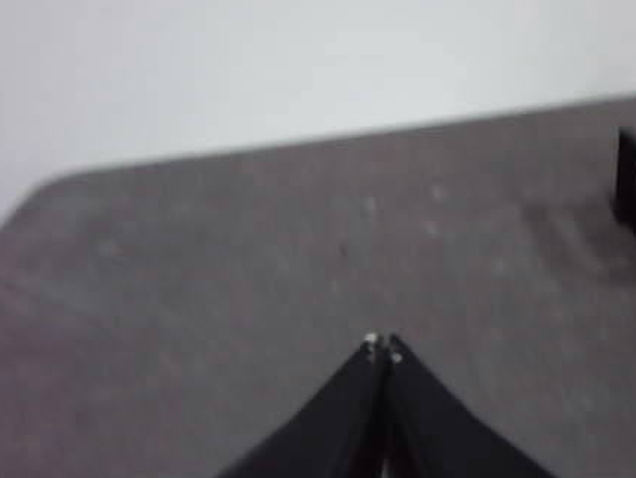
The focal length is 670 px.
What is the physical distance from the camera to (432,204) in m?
0.62

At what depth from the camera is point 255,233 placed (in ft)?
2.04

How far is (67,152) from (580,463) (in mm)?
685

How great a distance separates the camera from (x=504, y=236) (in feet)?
1.79

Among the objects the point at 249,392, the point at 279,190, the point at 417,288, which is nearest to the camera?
the point at 249,392

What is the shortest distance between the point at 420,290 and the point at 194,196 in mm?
311

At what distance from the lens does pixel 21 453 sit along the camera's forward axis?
42.3cm

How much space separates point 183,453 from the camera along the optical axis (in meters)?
0.40

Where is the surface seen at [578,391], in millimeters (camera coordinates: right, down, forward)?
(151, 89, 382)

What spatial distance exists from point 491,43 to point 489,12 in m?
0.04

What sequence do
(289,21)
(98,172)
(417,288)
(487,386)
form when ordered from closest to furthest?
(487,386) → (417,288) → (289,21) → (98,172)

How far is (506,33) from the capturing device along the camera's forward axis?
2.507 ft

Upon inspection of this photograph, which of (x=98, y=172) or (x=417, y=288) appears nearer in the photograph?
(x=417, y=288)

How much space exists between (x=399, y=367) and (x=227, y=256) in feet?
1.60

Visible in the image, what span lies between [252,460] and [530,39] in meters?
0.77

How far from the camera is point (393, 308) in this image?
0.49 meters

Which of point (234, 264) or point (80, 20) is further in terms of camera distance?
point (80, 20)

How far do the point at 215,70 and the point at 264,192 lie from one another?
0.18m

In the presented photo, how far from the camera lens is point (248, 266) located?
0.57m

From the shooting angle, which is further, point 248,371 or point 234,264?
point 234,264

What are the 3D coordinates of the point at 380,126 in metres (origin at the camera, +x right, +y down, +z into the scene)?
(0.076, -0.137, 0.815)

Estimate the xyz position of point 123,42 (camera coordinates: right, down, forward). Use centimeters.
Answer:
(-21.4, -21.8, 76.8)

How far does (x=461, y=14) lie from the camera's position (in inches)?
29.66
